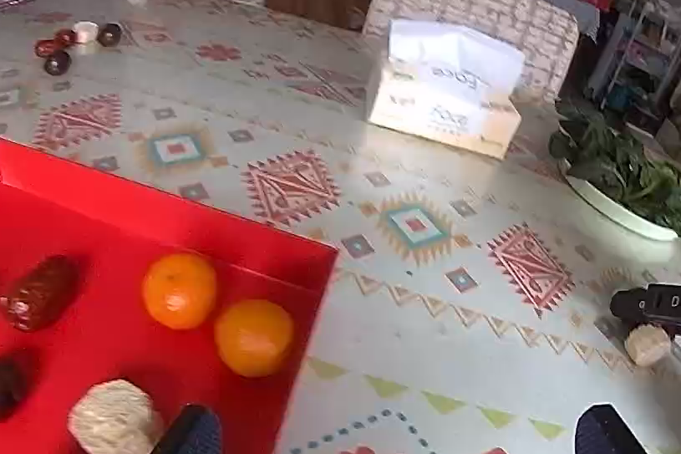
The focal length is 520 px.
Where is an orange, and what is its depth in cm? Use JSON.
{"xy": [255, 334], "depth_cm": 20.7}
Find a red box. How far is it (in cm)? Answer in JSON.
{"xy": [13, 206], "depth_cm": 24.4}
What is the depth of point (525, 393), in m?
0.276
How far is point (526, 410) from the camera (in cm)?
26.7
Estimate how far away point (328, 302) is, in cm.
28.1
